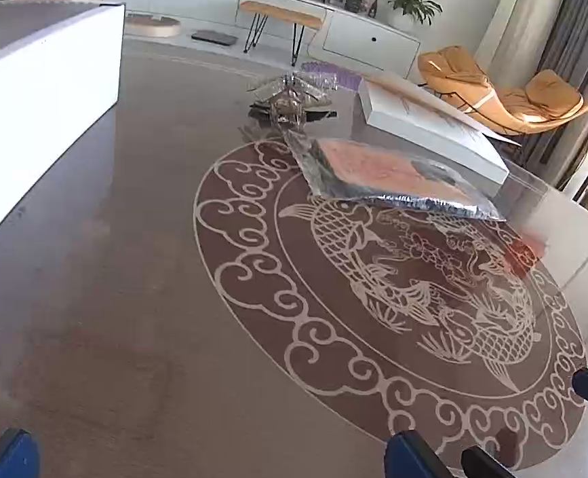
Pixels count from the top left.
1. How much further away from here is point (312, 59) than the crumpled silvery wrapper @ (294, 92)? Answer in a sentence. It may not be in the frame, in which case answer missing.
It's 2.337 m deeper.
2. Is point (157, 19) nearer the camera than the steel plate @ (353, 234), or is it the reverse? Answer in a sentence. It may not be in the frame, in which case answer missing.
missing
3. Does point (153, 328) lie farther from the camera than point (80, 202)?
Nope.
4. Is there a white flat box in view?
Yep.
